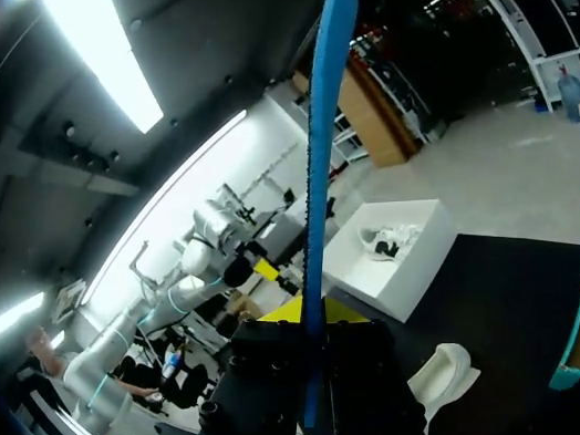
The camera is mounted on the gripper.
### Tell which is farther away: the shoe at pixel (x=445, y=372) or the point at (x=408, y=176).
The point at (x=408, y=176) is farther.

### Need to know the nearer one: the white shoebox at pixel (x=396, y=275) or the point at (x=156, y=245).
The white shoebox at pixel (x=396, y=275) is nearer.

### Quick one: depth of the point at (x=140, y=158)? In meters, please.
Its depth is about 4.068m.

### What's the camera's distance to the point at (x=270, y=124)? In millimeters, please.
That's 4971mm.

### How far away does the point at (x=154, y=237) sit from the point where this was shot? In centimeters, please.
Close to 448.3cm.

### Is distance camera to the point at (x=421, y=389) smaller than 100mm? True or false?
false

